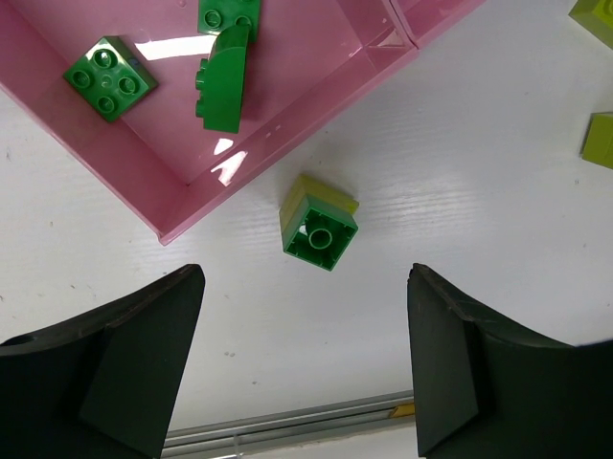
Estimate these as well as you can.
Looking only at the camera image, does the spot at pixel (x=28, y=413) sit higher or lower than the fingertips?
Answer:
In the camera image, the spot at pixel (x=28, y=413) appears lower than the fingertips.
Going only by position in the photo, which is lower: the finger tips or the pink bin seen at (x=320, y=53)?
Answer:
The finger tips are lower in the photo.
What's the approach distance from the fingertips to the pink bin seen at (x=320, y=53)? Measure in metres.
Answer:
The pink bin seen at (x=320, y=53) is 0.141 metres ahead.
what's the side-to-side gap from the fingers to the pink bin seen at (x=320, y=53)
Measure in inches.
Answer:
From here, 0.5 inches right.
